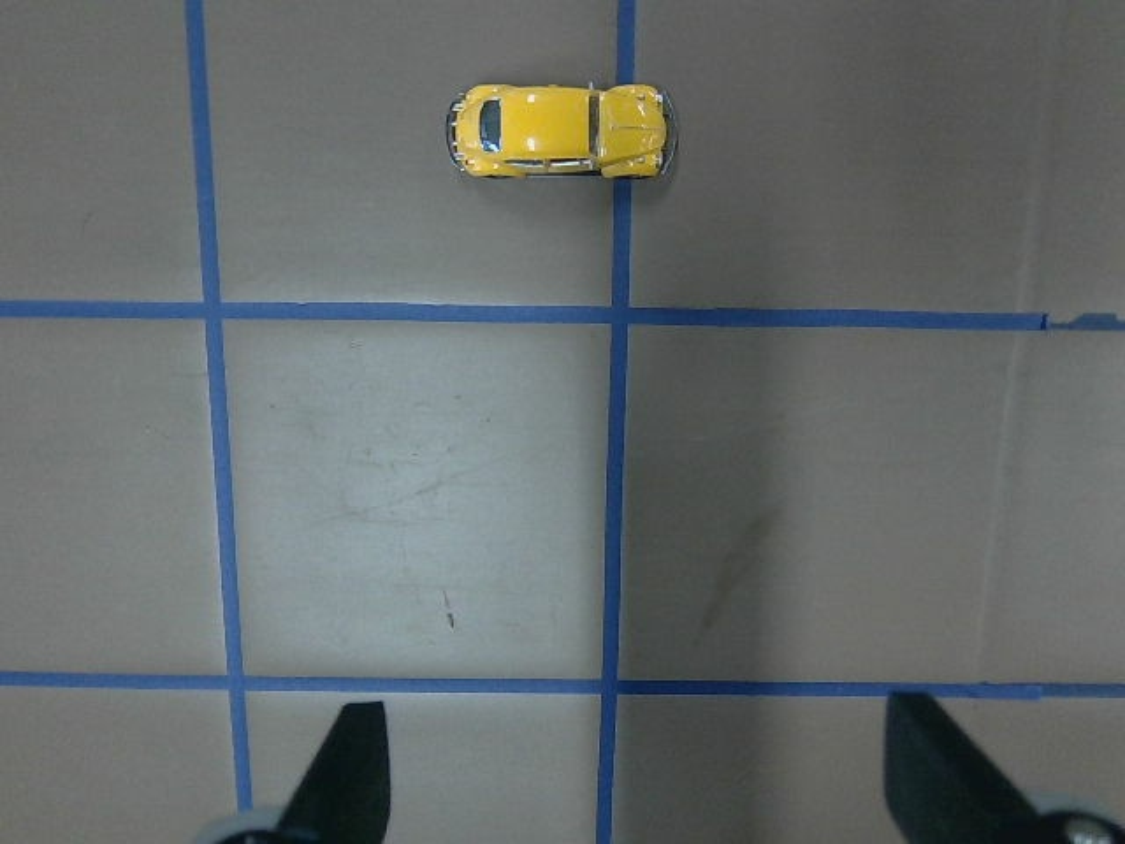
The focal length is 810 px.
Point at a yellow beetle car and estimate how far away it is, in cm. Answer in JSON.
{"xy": [505, 130], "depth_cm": 42.7}
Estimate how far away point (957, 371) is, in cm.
49.1
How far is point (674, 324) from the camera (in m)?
0.48
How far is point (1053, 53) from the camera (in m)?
0.46
